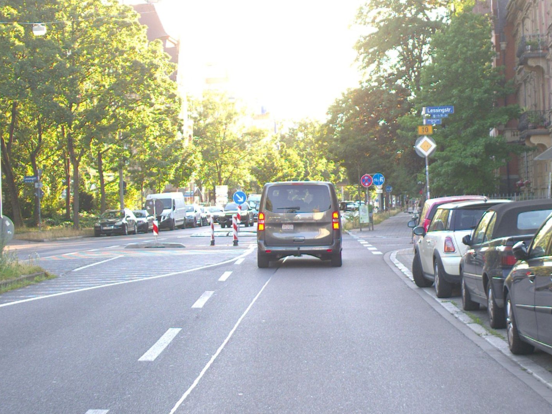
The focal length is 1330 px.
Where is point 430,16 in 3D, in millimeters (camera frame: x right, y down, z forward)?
(8466, -10303, 72599)

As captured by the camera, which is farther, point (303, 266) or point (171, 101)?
point (171, 101)

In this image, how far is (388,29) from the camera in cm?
7434

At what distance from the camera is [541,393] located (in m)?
10.6

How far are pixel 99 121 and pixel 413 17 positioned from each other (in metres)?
18.9

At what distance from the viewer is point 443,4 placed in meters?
74.5

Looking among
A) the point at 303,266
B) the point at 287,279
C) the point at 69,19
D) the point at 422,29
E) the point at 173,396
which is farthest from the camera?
the point at 422,29

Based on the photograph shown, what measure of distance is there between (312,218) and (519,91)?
42.6 metres

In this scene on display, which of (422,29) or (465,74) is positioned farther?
(422,29)

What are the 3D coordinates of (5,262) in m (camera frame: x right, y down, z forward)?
(-4.67, 0.96, 23.10)

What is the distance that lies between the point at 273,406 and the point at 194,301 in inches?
412

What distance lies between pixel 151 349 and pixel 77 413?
4.13m

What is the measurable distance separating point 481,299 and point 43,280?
1024cm

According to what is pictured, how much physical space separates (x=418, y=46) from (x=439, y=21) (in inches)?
116

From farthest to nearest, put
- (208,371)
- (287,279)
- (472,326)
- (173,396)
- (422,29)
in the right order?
(422,29) > (287,279) > (472,326) > (208,371) > (173,396)

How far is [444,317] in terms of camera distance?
17.3m

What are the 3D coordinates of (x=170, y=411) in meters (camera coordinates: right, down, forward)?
(-0.79, 1.53, 10.03)

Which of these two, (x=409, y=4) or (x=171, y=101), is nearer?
(x=409, y=4)

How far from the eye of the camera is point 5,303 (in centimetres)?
2023

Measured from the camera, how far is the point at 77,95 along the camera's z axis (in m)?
64.7

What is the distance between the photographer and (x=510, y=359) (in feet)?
42.3

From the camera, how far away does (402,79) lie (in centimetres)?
7977

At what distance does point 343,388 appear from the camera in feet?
35.8
